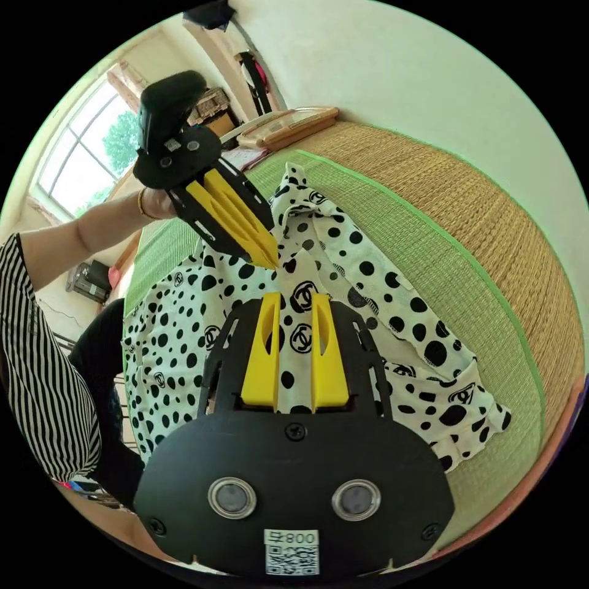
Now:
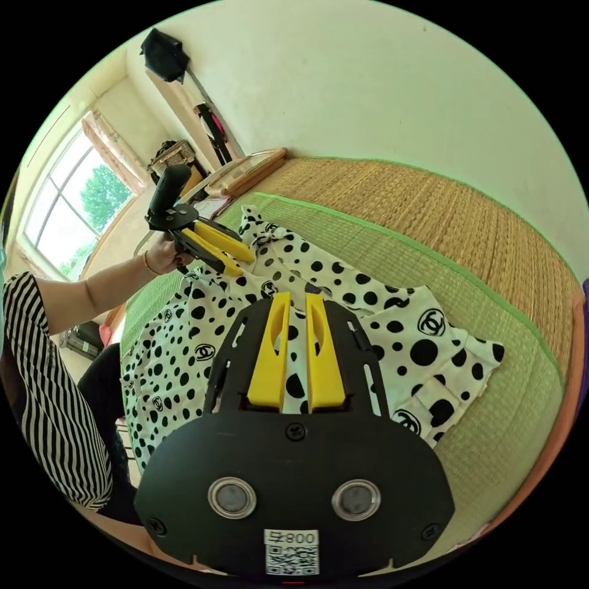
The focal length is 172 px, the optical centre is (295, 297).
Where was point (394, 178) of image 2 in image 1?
[466, 180]
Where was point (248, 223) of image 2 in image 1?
[288, 184]
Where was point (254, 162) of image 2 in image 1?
[297, 117]
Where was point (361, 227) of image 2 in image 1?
[428, 229]
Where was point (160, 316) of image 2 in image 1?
[170, 278]
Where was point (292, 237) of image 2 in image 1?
[341, 219]
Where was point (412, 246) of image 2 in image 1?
[479, 274]
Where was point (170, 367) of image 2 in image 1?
[177, 341]
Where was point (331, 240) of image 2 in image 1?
[392, 234]
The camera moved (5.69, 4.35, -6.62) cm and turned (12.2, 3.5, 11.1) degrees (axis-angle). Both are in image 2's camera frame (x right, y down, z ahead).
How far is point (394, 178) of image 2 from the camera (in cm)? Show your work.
Match in image 1: (466, 180)
Lens distortion: too large to triangulate
Depth by eye ≈ 38.9 cm
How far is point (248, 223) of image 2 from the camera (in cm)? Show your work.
Match in image 1: (288, 184)
Lens distortion: too large to triangulate
Depth by eye ≈ 42.1 cm
